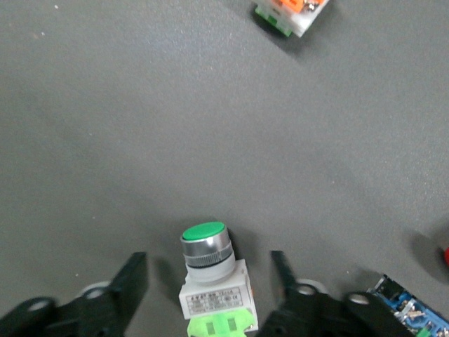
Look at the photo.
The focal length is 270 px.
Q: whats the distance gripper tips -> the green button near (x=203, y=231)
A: It measures 0.034 m.
